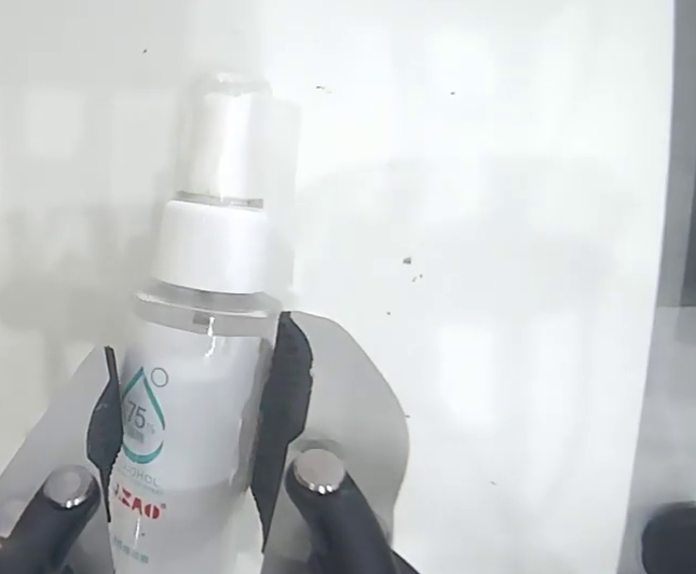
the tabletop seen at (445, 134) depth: 143 mm
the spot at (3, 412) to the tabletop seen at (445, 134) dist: 158 mm
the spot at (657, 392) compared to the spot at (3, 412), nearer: the spot at (3, 412)
